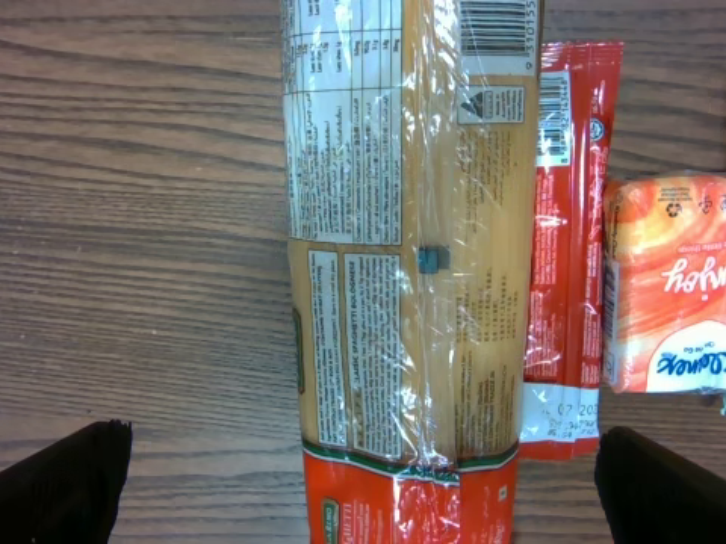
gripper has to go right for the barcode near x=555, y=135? Yes.
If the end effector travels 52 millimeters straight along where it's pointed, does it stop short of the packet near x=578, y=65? Yes.
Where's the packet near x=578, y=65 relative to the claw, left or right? Right.
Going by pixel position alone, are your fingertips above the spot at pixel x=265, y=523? Yes.
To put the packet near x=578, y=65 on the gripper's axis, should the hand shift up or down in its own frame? Up.
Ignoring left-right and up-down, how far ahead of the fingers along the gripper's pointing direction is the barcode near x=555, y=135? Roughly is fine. 0.10 meters.
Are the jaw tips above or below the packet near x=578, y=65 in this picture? Below.
